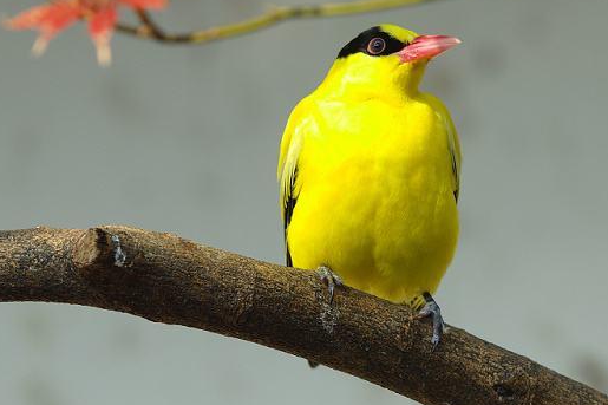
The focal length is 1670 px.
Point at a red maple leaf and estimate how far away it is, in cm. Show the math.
Pixel: (80, 10)
Edge pixels: (6, 21), (167, 4)
Size in the image = √((167 − 6)² + (21 − 4)²) = 162 px
True size ≈ 6.3 cm
Depth = focal length × true size / size in the image = 1670 × 6.3 / 162 = 64.9 cm
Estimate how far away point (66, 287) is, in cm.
73.4
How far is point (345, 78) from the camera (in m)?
0.961
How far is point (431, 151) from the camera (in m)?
0.925
